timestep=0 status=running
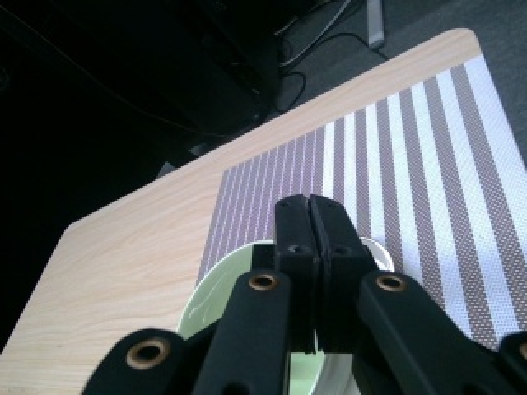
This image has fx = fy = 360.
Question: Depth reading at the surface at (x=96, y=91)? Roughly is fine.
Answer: around 1488 mm

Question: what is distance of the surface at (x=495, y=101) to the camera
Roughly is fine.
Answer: around 262 mm

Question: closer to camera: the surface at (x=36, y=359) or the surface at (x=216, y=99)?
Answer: the surface at (x=36, y=359)

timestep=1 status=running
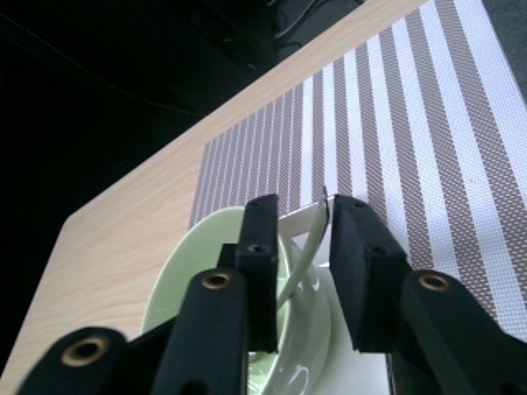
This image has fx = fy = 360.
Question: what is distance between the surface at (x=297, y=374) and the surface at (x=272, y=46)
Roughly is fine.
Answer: around 1888 mm

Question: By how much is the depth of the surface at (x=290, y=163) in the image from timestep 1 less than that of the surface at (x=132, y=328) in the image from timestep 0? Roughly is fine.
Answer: 109 mm

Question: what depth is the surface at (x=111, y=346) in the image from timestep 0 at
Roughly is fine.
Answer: around 425 mm

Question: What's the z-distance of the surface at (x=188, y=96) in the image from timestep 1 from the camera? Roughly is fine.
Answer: around 1671 mm

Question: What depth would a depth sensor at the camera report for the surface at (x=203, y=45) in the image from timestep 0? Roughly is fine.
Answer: around 1542 mm

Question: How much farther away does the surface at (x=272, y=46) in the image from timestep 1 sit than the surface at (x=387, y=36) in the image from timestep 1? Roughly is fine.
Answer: around 1556 mm

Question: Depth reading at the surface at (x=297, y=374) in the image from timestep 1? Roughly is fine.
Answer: around 161 mm

